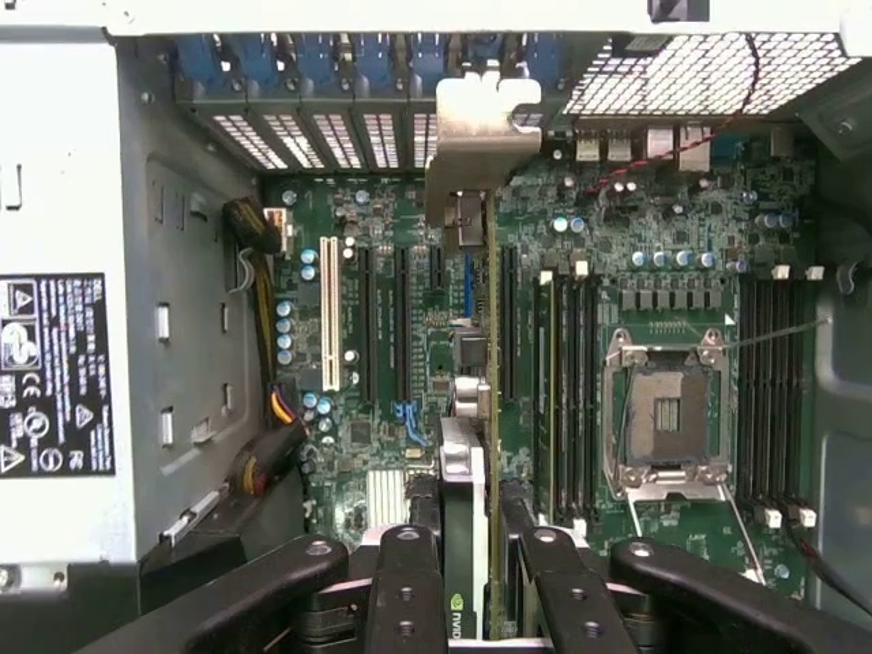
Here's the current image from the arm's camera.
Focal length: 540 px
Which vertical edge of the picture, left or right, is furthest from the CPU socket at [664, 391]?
left

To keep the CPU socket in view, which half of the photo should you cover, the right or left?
left

